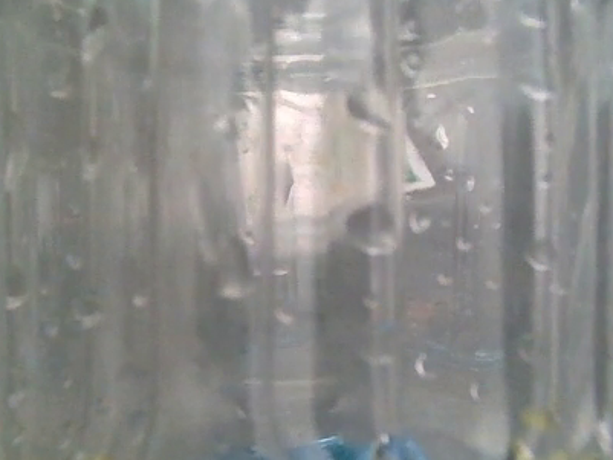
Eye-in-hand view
Operator: Give the 3D distance separating point column 610, row 11 and point column 531, row 187. Answer in a sentence.
Robot: Point column 610, row 11 and point column 531, row 187 are 190 mm apart.
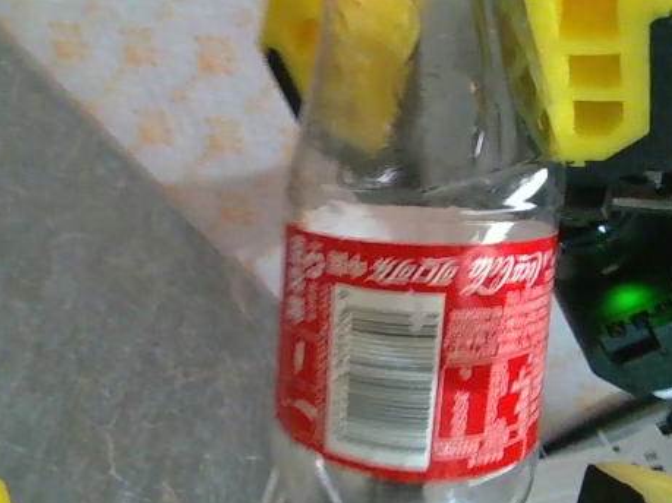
Operator: Give the 3D distance separating point column 485, row 0 and point column 349, row 85. Answer in a sentence.
Robot: Point column 485, row 0 and point column 349, row 85 are 27 mm apart.
